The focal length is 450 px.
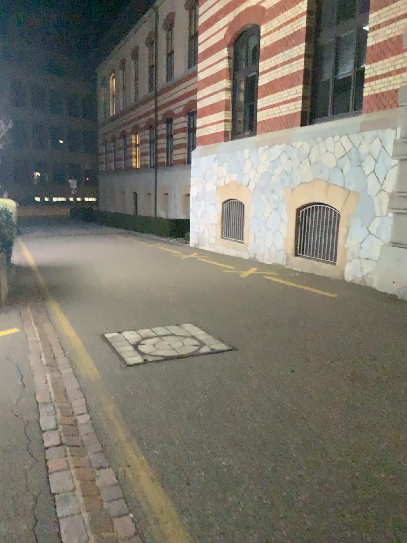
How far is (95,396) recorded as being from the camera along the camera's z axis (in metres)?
3.39

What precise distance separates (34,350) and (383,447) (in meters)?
3.17

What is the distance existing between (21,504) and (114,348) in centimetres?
235

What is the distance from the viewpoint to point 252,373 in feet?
12.6

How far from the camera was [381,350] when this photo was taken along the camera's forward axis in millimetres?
4328

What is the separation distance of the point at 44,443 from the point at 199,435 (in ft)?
3.07

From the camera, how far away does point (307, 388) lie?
11.6 feet

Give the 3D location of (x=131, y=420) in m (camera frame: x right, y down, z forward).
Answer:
(-0.48, 1.04, 3.04)

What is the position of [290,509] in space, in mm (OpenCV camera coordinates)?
(420, 1165, 2162)

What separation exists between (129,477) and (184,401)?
37.8 inches

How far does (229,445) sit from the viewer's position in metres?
2.73

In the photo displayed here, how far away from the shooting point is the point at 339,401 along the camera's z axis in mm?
3303

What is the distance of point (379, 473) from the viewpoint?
2.44m

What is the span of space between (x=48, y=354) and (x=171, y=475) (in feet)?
7.31

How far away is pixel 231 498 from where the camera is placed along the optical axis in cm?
225

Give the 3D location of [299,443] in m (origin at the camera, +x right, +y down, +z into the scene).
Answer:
(0.58, 1.08, 2.74)

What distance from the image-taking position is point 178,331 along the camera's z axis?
4988 mm
